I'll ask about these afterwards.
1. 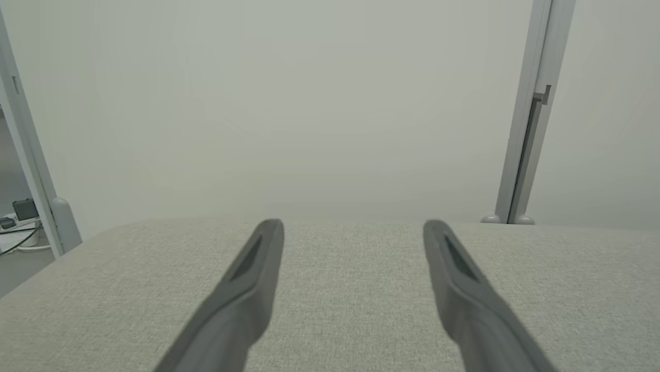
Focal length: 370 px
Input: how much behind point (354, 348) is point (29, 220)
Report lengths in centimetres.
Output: roughly 107.3 centimeters
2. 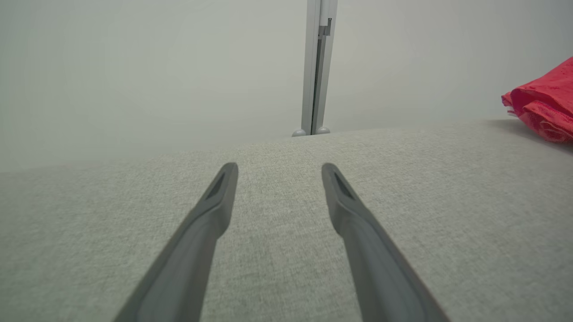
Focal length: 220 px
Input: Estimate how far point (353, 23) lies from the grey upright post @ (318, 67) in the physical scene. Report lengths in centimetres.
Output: roughly 12.4 centimeters
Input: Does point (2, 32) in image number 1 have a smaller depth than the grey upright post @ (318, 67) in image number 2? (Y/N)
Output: N
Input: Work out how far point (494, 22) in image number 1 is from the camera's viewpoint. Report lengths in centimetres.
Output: roughly 62.3 centimeters
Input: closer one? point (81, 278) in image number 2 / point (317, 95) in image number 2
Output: point (81, 278) in image number 2
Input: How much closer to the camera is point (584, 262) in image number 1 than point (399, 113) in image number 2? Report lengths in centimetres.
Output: 30.7 centimeters
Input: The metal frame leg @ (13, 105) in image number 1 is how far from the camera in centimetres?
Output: roughly 84.9 centimeters
